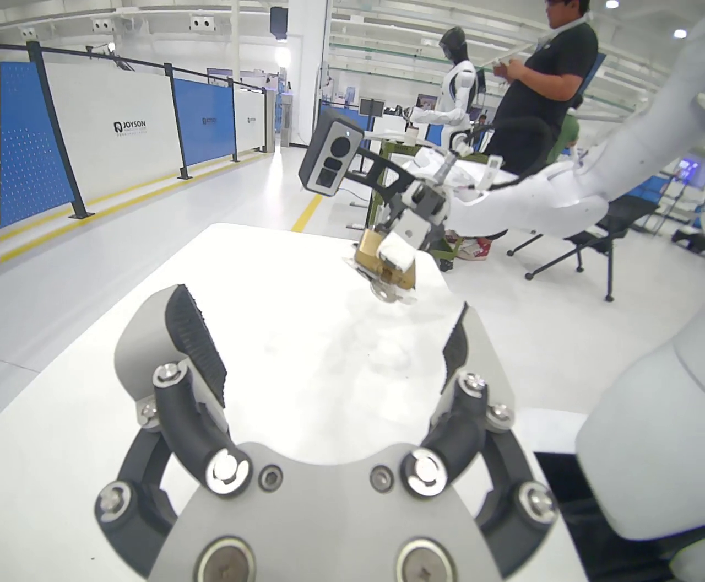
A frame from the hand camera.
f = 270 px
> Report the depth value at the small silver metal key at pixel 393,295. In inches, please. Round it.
7 in
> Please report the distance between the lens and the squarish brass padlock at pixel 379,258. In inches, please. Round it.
7 in
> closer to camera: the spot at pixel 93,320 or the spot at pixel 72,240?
the spot at pixel 93,320
